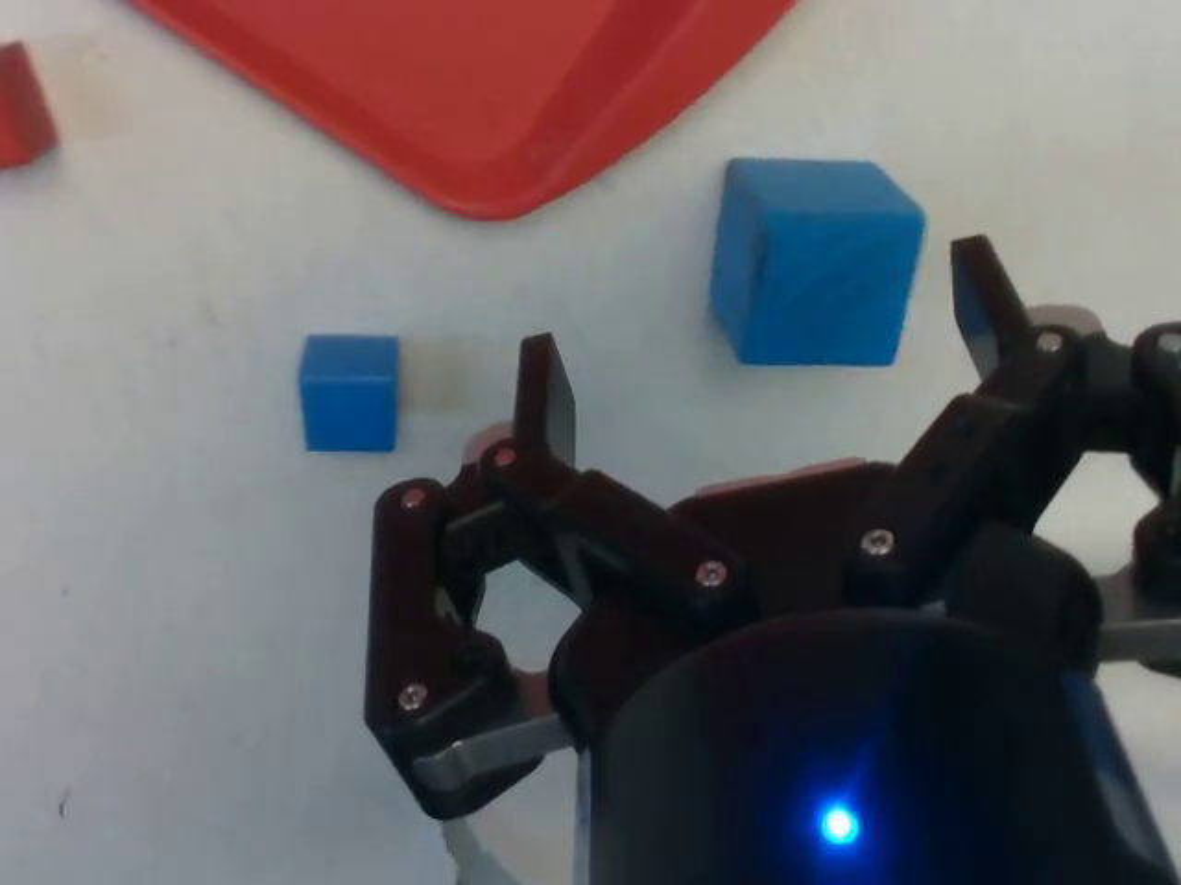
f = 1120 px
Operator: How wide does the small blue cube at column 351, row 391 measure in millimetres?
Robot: 31
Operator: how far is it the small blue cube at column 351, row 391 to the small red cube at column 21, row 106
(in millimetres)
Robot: 119
